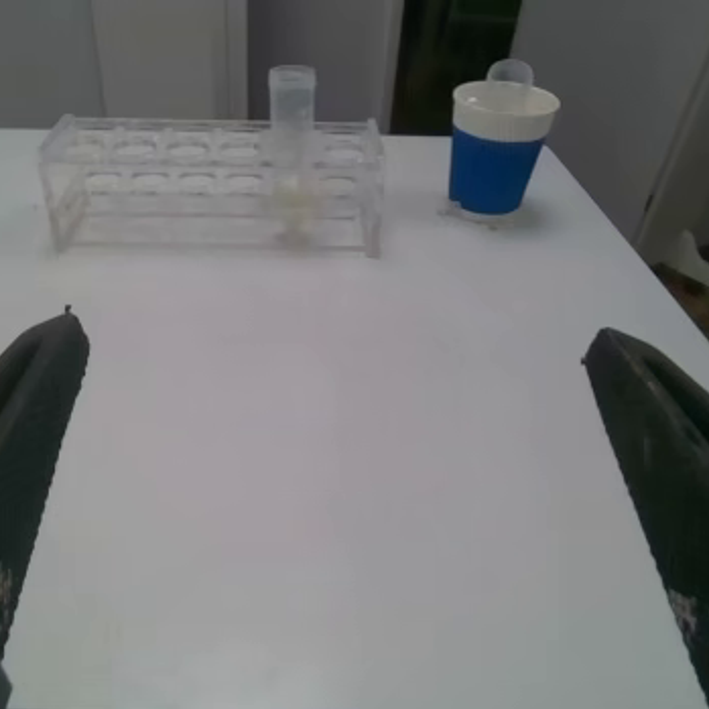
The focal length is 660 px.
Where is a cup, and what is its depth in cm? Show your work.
Position in the image: (504, 110)
Opposite edges: (501, 217), (507, 81)
Size in the image = √((507 − 501)² + (217 − 81)²) = 136 px
Physical size ≈ 10.0 cm
Depth = focal length × physical size / size in the image = 660 × 10.0 / 136 = 48.5 cm
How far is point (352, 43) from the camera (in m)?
1.163
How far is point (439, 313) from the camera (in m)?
0.428
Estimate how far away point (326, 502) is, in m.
0.310
